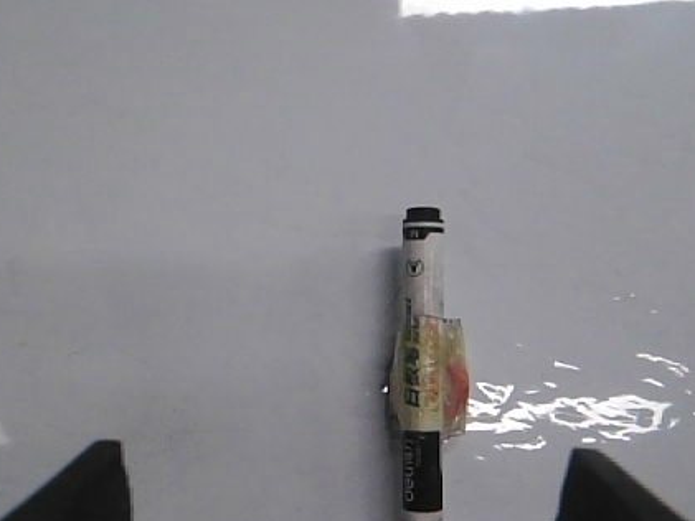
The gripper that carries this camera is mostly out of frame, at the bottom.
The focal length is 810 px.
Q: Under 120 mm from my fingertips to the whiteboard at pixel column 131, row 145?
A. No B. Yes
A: A
